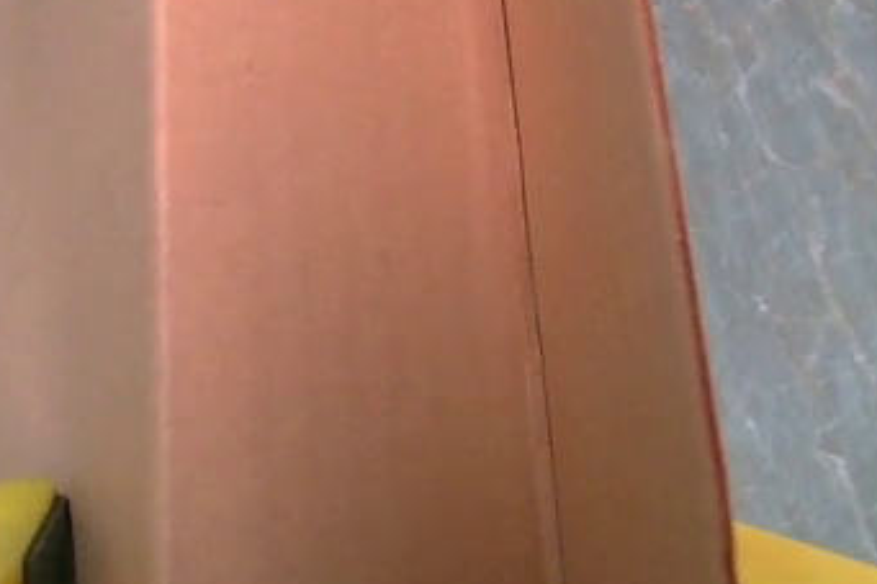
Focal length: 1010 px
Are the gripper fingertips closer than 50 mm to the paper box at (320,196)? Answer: Yes
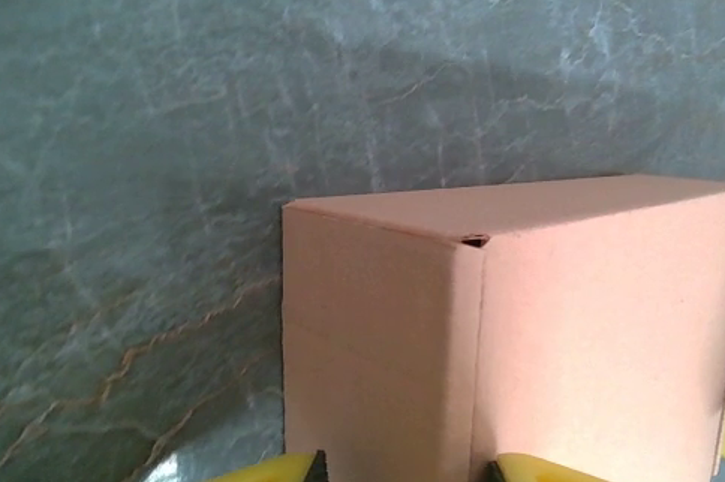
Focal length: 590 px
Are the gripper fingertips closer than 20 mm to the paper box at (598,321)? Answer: No
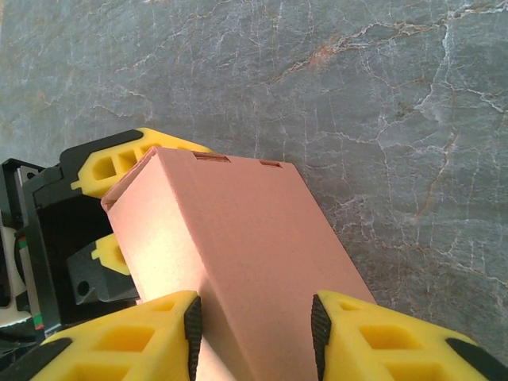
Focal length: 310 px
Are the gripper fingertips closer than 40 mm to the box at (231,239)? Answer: Yes
